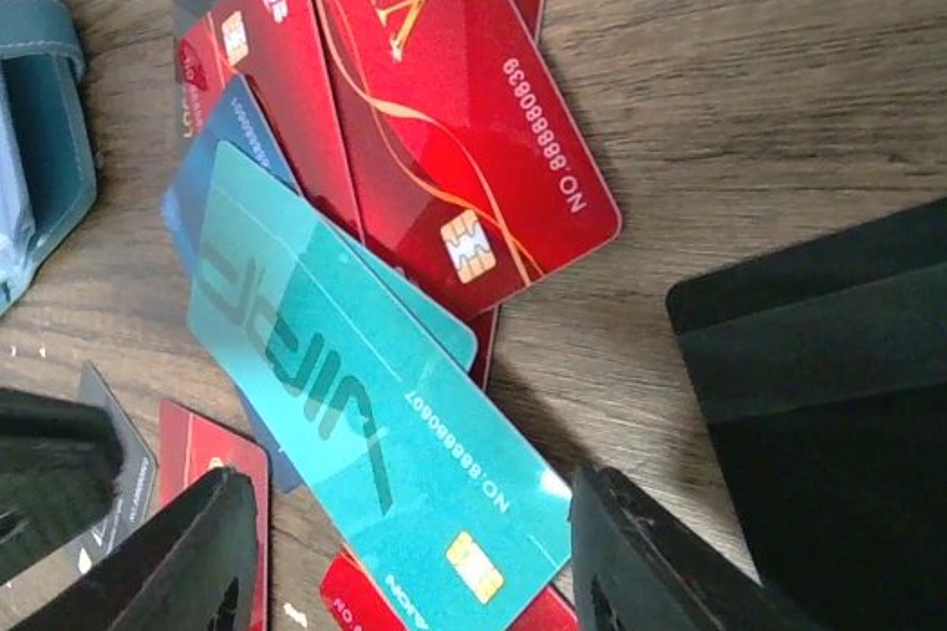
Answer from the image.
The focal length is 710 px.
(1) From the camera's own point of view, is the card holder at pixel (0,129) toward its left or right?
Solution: Left.
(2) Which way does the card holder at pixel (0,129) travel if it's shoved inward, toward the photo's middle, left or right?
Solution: Right.
